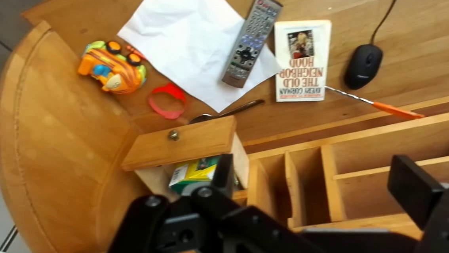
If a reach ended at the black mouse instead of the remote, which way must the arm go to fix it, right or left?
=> left
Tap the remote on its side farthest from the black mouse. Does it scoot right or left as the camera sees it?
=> right
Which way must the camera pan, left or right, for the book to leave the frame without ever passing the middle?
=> left
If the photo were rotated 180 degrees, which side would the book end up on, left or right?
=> left
